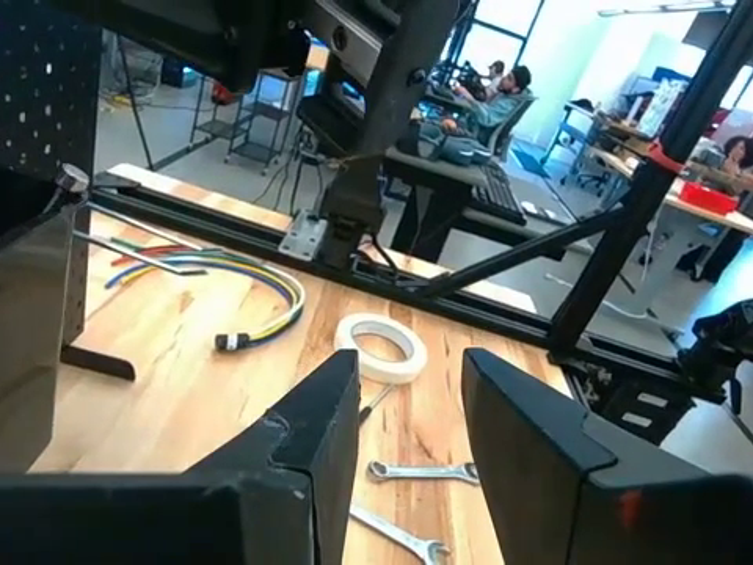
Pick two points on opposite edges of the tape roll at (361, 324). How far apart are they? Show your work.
True size ≈ 11.1 cm
Opposite edges: (338, 328), (421, 369)
Apparent size = √((421 − 338)² + (369 − 328)²) = 93 px
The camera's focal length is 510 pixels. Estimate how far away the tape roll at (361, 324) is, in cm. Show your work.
Depth = focal length × true size ÷ apparent size = 510 × 11.1 ÷ 93 = 60.9 cm
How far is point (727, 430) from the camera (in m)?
2.43
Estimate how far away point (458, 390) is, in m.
0.61
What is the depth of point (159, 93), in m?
4.44
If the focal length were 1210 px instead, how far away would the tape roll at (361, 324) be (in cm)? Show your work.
Depth = focal length × true size ÷ apparent size = 1210 × 11.1 ÷ 93 = 144.4 cm
